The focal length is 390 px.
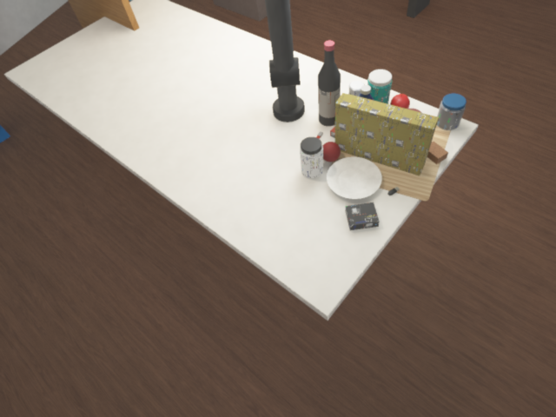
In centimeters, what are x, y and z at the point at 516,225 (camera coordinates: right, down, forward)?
(114.1, 8.1, 187.5)

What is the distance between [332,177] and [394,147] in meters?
0.211

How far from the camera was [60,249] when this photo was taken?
6.783 ft

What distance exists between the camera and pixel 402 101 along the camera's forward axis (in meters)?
1.356

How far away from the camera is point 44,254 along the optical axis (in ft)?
6.753

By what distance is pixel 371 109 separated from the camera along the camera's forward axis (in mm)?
1142

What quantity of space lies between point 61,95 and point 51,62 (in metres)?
0.289

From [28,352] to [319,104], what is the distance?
1666mm

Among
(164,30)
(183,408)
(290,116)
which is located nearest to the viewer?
(290,116)

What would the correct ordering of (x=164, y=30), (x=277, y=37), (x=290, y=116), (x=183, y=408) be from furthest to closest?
(x=164, y=30), (x=183, y=408), (x=290, y=116), (x=277, y=37)

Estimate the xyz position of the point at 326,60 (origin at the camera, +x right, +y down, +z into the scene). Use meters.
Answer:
(0.150, -0.461, 1.218)

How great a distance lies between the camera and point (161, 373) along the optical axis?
5.398ft

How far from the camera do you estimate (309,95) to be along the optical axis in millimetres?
1516

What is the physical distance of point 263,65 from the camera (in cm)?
165.7

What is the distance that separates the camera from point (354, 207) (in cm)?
116.1

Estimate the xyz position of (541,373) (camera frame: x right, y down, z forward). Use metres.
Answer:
(1.009, 0.634, 1.499)

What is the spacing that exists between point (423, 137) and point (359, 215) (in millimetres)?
285

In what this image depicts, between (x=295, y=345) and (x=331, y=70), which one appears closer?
(x=331, y=70)

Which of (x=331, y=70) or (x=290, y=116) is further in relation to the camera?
(x=290, y=116)

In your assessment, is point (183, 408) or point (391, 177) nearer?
point (391, 177)

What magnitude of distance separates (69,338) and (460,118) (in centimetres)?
185.0

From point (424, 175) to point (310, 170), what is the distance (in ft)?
1.176

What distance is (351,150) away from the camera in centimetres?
129.9
